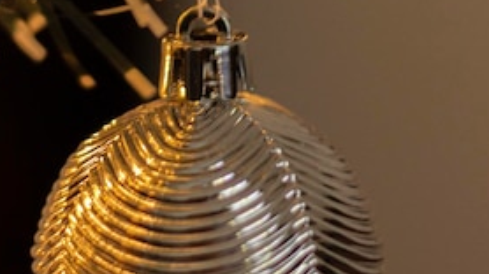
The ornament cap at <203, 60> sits 32 centimetres from the camera.
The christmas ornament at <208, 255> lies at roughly 30 centimetres from the camera.
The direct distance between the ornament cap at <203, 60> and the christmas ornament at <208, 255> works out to 3 centimetres.
